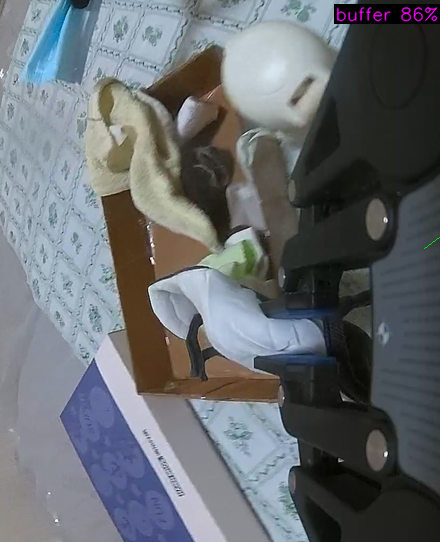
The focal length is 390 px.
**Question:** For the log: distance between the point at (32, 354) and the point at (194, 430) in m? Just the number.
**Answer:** 0.521

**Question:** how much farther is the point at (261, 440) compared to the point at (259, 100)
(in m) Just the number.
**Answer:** 0.229

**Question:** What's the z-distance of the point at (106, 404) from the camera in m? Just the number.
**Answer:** 0.499

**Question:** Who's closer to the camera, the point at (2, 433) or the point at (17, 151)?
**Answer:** point at (17, 151)

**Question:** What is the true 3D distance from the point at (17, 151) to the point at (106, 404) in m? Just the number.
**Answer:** 0.618

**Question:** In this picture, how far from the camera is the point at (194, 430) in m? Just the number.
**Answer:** 0.453

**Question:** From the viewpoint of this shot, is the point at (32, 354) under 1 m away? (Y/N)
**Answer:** Y.

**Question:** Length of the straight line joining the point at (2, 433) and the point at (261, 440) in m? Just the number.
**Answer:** 1.040

